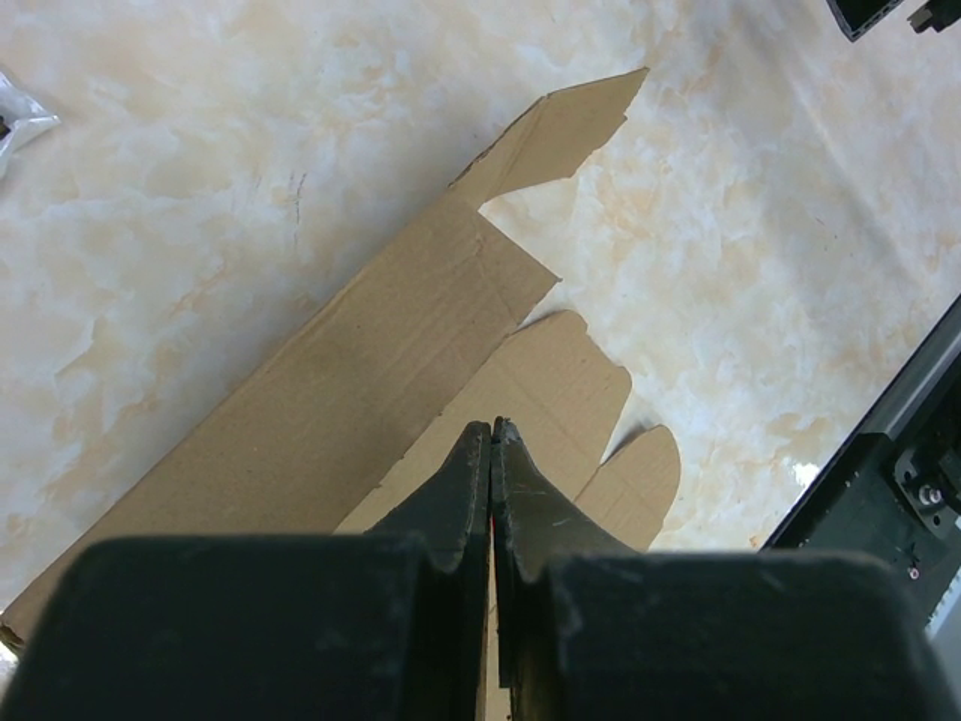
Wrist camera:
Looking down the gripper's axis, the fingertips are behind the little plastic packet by 0.122m.
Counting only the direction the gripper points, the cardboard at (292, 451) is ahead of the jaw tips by 0.007m.
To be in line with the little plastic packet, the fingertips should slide 0.173m to the left.
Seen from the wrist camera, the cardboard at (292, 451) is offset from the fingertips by 0.058m to the left.
